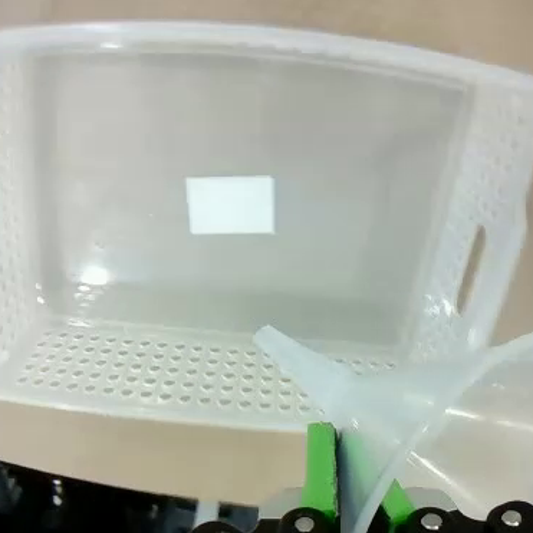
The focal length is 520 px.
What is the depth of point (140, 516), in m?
1.55
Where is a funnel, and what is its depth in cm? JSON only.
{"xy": [483, 428], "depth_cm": 16.4}
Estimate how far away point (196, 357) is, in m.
0.34
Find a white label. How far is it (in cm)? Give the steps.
Position in the image: (224, 203)
Edges: (188, 204), (273, 204)
Size in the image = 273 - 188 = 85 px
Real size ≈ 5.2 cm
Distance = focal length * real size / size in the image = 520 * 5.2 / 85 = 31.8 cm
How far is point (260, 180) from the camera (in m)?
0.30
